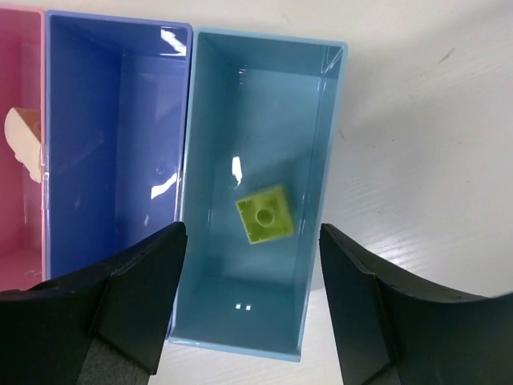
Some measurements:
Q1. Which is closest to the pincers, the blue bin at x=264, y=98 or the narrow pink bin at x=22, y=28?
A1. blue bin

